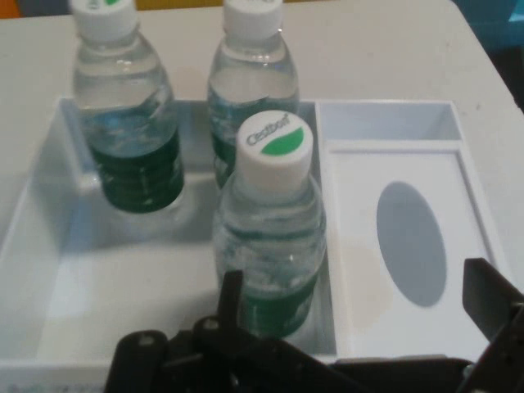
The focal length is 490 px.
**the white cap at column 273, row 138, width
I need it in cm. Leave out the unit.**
3.0

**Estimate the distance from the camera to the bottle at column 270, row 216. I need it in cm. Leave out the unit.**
22.3

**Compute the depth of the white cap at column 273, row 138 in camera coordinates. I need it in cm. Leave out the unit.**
20.0

